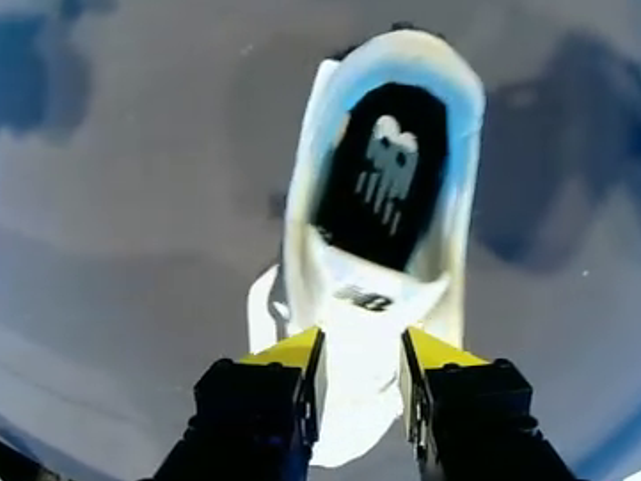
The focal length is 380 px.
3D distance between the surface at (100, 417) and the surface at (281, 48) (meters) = 0.40
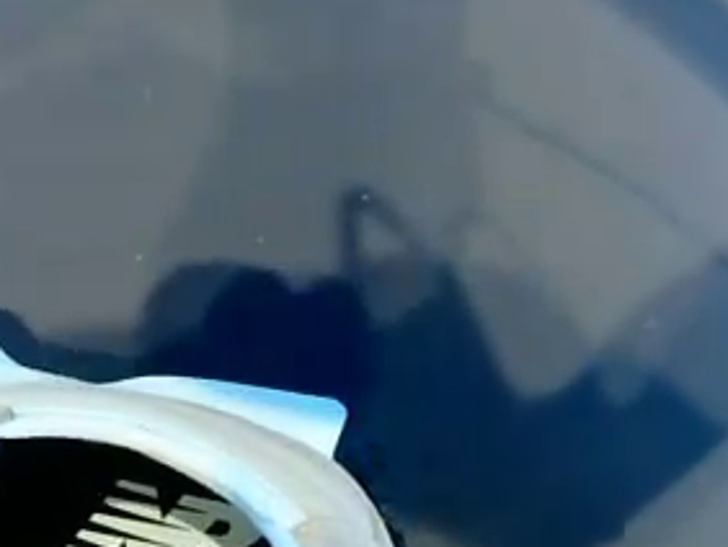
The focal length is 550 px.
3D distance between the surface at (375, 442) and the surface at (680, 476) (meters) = 0.18
